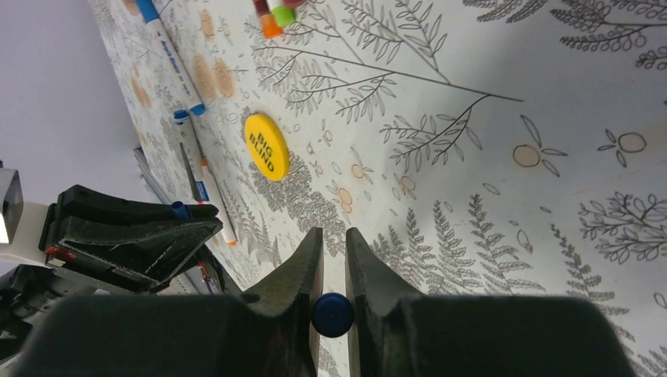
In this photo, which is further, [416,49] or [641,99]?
[416,49]

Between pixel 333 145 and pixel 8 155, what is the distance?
2.421 feet

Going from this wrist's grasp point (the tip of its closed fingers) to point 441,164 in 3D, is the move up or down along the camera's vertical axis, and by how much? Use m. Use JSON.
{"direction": "up", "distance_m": 0.030}

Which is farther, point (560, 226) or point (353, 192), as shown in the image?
point (353, 192)

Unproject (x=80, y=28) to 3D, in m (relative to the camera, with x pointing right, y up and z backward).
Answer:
(-0.450, 0.288, -0.591)

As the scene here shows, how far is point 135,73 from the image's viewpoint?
18.21 inches

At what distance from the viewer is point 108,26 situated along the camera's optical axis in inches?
18.54

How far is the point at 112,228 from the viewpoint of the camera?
27.7 cm

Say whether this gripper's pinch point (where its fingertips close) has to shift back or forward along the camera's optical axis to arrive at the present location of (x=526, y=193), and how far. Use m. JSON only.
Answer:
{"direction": "back", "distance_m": 0.031}

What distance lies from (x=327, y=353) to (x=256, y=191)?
0.180 metres

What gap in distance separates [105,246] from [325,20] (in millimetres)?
252

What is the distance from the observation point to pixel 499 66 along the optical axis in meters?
0.108

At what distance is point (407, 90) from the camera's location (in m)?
0.138

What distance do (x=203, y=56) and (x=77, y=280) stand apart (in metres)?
0.209

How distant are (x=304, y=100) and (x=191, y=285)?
34.63 inches

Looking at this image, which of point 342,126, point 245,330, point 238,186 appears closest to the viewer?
point 245,330

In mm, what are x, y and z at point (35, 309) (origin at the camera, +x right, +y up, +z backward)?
(-256, -99, -286)

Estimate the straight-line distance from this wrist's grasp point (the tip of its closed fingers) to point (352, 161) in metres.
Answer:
0.050

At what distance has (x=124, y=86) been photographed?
1.814 ft

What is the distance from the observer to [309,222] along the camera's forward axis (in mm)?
252

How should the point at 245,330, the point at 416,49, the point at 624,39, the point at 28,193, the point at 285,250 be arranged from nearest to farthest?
the point at 245,330 → the point at 624,39 → the point at 416,49 → the point at 285,250 → the point at 28,193

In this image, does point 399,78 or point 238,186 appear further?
point 238,186

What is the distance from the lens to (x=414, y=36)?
0.126 m

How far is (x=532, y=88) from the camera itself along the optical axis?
10.3cm

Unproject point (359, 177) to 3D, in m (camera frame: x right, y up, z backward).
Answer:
(0.013, 0.008, -0.186)

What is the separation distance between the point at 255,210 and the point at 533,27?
276 mm

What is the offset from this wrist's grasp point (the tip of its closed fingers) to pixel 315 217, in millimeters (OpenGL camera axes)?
(-14, 1, -92)
